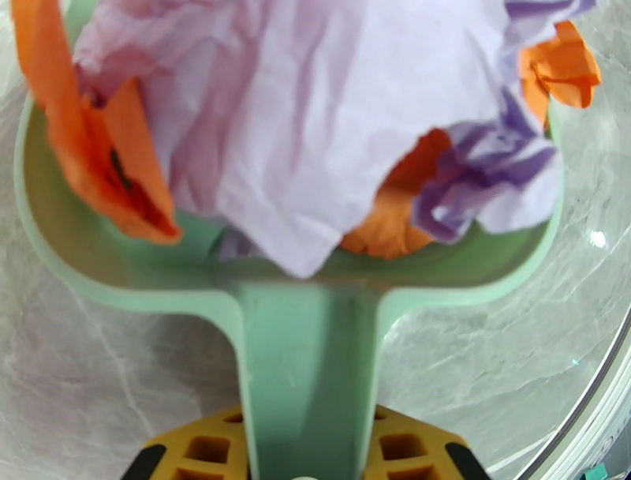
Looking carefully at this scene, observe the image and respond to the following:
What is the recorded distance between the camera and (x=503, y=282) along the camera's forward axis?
6.0 cm

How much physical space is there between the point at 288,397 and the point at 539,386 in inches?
4.90

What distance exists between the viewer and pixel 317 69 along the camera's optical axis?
3.8 cm

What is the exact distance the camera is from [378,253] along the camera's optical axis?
86 millimetres

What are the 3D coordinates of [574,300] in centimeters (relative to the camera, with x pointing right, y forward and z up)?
(11.9, 10.8, -2.3)

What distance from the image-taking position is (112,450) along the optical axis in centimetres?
9.0

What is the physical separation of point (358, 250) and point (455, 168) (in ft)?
0.117

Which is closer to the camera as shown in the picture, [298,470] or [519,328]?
[298,470]

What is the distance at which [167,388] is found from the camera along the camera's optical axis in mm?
90

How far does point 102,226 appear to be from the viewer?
0.075m

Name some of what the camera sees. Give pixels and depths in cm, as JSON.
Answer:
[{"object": "scraps", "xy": [315, 118], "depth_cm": 4.1}]

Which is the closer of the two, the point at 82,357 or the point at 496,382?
the point at 82,357

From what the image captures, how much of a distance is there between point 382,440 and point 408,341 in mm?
36

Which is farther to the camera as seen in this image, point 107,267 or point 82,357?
point 82,357

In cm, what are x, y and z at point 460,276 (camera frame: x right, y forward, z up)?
(3.4, 6.8, -0.6)

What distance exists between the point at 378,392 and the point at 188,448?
0.062m

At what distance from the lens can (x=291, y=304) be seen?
64 millimetres

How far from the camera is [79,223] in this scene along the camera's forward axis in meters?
0.065
